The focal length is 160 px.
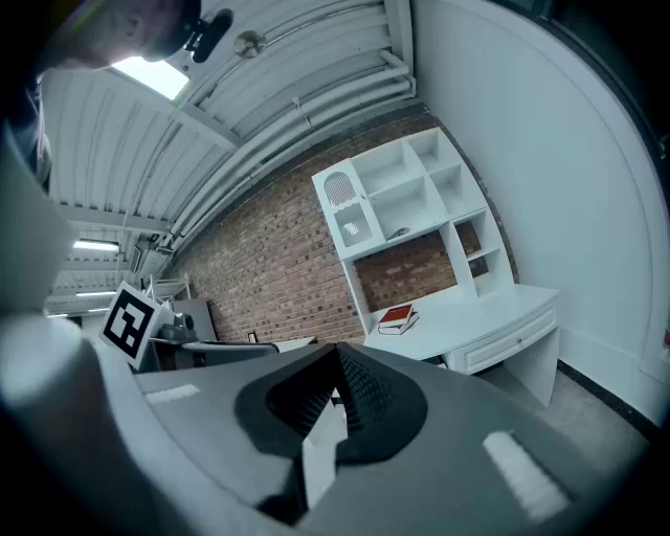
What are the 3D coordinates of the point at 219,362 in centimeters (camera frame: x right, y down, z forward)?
(-11.6, 9.5, 11.9)

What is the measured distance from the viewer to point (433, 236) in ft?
3.569

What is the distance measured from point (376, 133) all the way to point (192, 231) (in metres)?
2.675

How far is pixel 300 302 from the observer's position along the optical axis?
1417mm

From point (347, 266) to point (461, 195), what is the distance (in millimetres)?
960

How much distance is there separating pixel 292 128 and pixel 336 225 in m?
1.082

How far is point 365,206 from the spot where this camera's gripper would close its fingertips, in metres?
0.935

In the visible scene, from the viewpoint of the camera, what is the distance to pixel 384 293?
1.199 meters

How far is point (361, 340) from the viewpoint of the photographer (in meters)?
1.240

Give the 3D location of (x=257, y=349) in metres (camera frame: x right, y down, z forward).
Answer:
(-0.088, 0.090, 0.148)

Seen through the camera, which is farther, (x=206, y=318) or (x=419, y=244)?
(x=206, y=318)

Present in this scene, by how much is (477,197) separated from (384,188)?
599 millimetres

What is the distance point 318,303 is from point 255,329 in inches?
34.69

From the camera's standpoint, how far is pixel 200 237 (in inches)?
79.31

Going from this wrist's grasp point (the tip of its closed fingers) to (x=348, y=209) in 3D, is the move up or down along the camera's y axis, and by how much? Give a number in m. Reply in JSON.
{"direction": "up", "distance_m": 0.408}

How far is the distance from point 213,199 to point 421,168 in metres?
2.139

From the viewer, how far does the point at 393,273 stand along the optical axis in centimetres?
118.1

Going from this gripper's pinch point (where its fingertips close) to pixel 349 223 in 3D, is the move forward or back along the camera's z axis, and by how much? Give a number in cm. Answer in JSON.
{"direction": "forward", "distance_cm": 87.6}

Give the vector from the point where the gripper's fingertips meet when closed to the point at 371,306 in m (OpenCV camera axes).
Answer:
(0.266, 0.269, 1.123)

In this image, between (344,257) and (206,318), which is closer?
(344,257)

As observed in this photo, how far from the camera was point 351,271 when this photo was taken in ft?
3.555

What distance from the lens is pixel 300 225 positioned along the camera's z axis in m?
1.425

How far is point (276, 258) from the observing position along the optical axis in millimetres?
1506

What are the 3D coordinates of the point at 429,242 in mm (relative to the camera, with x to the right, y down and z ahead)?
(688, -178, 1097)

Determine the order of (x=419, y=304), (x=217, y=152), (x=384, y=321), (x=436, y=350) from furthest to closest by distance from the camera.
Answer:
(x=217, y=152) > (x=419, y=304) > (x=384, y=321) > (x=436, y=350)

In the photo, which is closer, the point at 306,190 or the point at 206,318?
the point at 306,190

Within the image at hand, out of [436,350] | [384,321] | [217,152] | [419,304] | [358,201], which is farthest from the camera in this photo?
[217,152]
